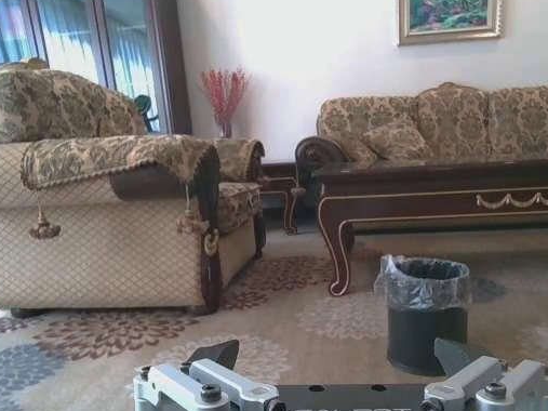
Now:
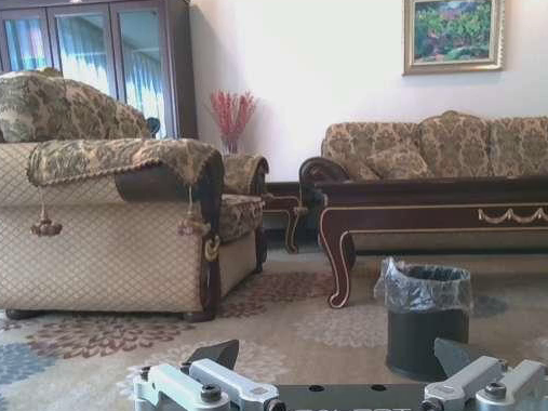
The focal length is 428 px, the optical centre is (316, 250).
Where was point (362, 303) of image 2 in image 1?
[363, 290]
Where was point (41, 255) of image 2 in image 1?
[42, 255]
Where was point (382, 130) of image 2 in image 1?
[378, 105]
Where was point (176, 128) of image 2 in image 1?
[168, 106]
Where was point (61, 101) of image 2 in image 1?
[49, 96]
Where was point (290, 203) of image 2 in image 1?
[287, 185]
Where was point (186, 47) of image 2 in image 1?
[173, 22]
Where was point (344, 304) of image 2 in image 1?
[344, 291]
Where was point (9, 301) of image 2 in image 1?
[13, 301]
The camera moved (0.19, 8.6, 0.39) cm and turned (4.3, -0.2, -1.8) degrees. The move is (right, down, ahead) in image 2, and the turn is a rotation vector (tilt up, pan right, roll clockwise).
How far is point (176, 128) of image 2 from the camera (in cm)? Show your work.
Same point in image 1: (168, 106)
Lens distortion: small
Corrected for the turn = (168, 106) rotated by (-4.3, 0.2, 1.8) degrees = (177, 137)
Disparity in y = 137 - 128 = 9 px, too small to triangulate
Estimated depth ≈ 336.2 cm
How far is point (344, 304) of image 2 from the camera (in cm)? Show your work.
Same point in image 1: (344, 291)
Lens distortion: small
Corrected for the turn = (344, 291) rotated by (-4.3, 0.2, 1.8) degrees = (344, 325)
Disparity in y = 325 - 304 = 21 px
Pixels from centre = 325 - 250 = 75 px
Depth = (focal length * move down - pixels from centre * move ahead) / disparity = (428 * 8.6 - 75 * 0.39) / 21 = (3680.8 - 29.25) / 21 = 3651.55 / 21 = 173.9 cm
